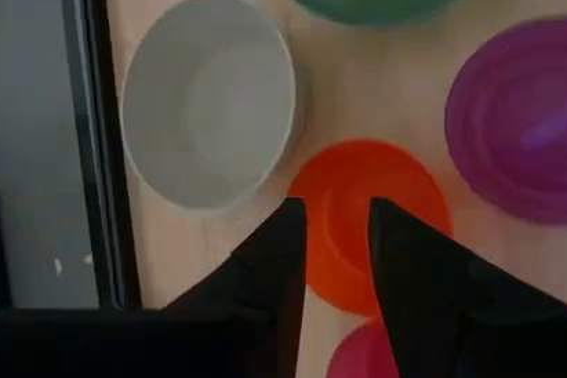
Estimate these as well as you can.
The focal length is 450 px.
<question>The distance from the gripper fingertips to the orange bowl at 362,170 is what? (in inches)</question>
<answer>9.1 inches</answer>
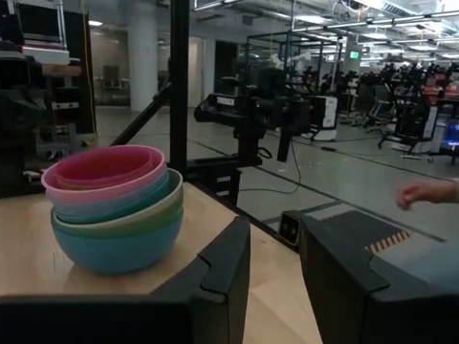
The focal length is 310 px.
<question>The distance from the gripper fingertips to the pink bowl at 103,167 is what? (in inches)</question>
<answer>16.3 inches</answer>
